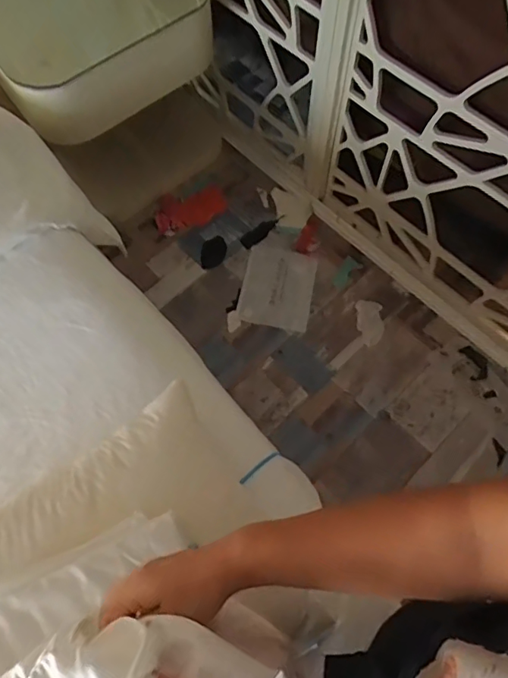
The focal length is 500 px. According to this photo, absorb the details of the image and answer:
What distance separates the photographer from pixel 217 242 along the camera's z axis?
4.670 ft

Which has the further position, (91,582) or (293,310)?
(293,310)

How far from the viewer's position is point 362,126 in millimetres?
1178

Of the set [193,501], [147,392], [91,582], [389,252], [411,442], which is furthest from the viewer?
[389,252]

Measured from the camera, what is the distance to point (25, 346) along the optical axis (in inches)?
34.45

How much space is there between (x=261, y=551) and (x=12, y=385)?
2.028ft

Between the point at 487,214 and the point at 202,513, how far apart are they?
91.9cm

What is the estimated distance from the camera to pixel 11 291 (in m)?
0.909

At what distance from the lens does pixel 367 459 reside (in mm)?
1255

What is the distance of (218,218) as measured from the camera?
1480 mm

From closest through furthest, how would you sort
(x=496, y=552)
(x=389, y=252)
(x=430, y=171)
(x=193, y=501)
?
(x=496, y=552), (x=193, y=501), (x=430, y=171), (x=389, y=252)

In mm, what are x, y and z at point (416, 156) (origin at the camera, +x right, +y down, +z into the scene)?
(372, -418, 1137)

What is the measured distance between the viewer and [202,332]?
54.04 inches

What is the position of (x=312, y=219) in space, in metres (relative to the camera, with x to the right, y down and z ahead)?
(0.172, -0.355, 1.476)

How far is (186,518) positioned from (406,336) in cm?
86.1

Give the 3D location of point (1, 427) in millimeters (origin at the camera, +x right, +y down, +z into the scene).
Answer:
(-418, 146, 823)

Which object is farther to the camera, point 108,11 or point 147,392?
point 108,11

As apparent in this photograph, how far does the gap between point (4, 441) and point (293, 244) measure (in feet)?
3.103

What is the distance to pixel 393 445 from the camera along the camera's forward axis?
1.260 metres

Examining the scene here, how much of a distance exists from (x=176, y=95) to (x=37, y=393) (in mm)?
1123

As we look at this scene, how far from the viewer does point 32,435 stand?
82.0cm

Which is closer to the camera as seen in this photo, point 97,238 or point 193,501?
point 193,501

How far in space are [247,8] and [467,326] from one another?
0.971 metres
